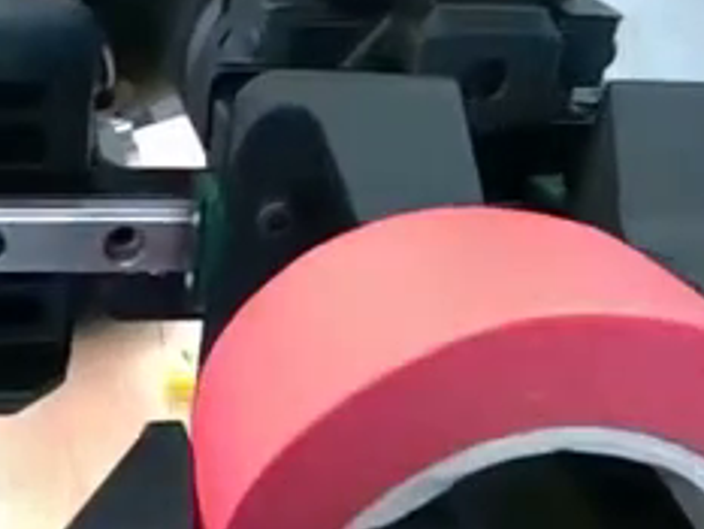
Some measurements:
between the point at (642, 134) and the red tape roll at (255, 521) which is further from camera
Probably the point at (642, 134).

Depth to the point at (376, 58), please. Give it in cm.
16.2 centimeters from the camera.

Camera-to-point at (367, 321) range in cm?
8.4 centimeters or so.

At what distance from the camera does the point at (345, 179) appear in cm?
The point at (345, 179) sits about 12.5 centimeters away.

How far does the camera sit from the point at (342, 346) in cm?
About 8.2 centimeters from the camera.

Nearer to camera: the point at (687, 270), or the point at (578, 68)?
The point at (687, 270) is nearer the lens.

